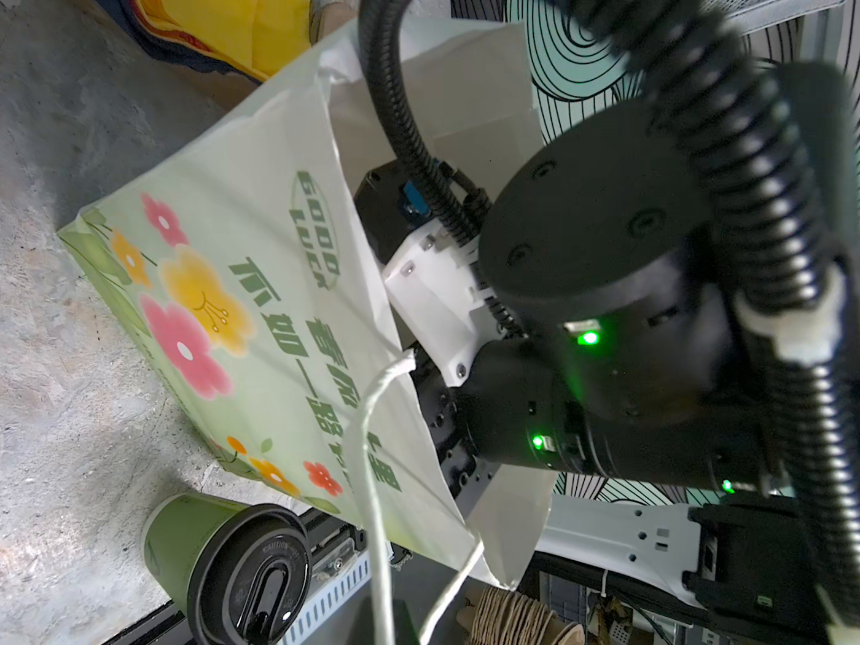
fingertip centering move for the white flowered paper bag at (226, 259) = Left by 0.059 m; up by 0.053 m
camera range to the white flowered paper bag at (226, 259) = 0.162 m
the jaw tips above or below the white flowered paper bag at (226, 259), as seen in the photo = Below
